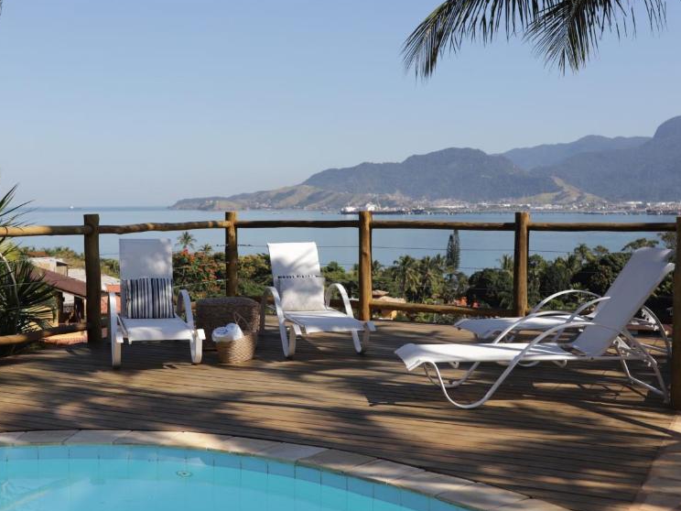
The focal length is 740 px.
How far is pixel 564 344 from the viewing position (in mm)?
4816

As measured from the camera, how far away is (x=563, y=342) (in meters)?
5.71

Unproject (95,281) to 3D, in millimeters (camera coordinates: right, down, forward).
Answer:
(-2134, 226, 6502)

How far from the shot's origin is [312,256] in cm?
667

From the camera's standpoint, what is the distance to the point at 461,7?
27.4 feet

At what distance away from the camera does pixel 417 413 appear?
4.31 meters

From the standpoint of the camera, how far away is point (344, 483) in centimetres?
334

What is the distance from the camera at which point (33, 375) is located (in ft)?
17.6

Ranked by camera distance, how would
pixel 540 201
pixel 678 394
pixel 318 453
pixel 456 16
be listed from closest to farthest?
pixel 318 453, pixel 678 394, pixel 456 16, pixel 540 201

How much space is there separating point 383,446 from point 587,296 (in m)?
19.8

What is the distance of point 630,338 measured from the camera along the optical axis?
4.51 m

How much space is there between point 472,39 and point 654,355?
4.24 m

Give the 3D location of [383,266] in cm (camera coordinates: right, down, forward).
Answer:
(306, 82, 5311)

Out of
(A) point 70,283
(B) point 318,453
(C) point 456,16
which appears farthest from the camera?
(A) point 70,283

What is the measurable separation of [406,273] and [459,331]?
35488 millimetres

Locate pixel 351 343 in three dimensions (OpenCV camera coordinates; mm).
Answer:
(103, 781, 6573)

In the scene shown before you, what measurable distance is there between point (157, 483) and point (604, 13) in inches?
268

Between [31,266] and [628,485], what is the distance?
5.19m

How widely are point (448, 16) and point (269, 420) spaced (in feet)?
19.3

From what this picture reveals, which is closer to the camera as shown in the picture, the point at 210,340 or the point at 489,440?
the point at 489,440

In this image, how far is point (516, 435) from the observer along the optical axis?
12.8ft
